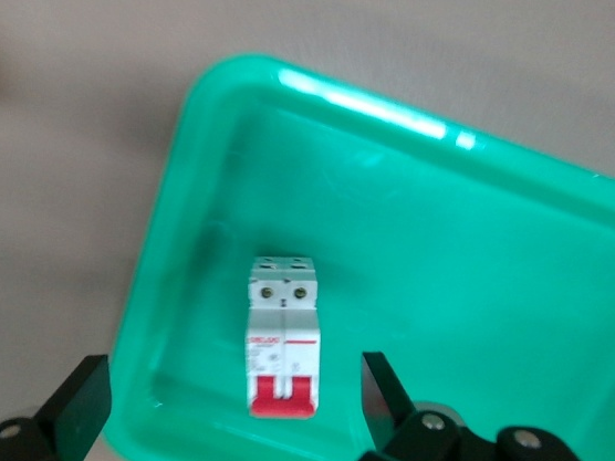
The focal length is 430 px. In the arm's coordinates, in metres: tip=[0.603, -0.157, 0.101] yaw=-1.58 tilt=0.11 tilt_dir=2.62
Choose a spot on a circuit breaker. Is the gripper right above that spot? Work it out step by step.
Circuit breaker: pixel (281, 337)
Going straight down, the gripper lands at: (248, 292)
Gap right in the picture ~ 0.017 m
Gap up in the picture ~ -0.015 m
Picture right, in the arm's axes = (cos(yaw), sin(yaw)) = (cos(-1.58), sin(-1.58)) = (-0.009, -1.000)
Picture up, in the arm's axes = (-sin(yaw), cos(yaw)) = (1.000, -0.009)
Move = gap right * picture right + gap up * picture up = 0.017 * (-0.009, -1.000) + (-0.015) * (1.000, -0.009) = (-0.015, -0.017) m
New position = tip + move = (0.603, -0.157) + (-0.015, -0.017) = (0.588, -0.174) m
Distance to move = sqrt((-0.015)**2 + (-0.017)**2) = 0.023 m
Lined up (within 0.02 m)? 0.023 >= 0.02, so no
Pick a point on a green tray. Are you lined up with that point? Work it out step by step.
Green tray: pixel (239, 137)
Going straight down, the gripper lands at: (248, 292)
Gap right in the picture ~ -0.008 m
Gap up in the picture ~ 0.078 m
Picture right, in the arm's axes = (cos(yaw), sin(yaw)) = (cos(-1.58), sin(-1.58)) = (-0.009, -1.000)
Picture up, in the arm's axes = (-sin(yaw), cos(yaw)) = (1.000, -0.009)
Move = gap right * picture right + gap up * picture up = -0.008 * (-0.009, -1.000) + 0.078 * (1.000, -0.009) = (0.078, 0.007) m
New position = tip + move = (0.603, -0.157) + (0.078, 0.007) = (0.681, -0.150) m
Distance to move = sqrt(0.078**2 + 0.007**2) = 0.078 m
Lined up (within 0.02 m)? 0.078 >= 0.02, so no
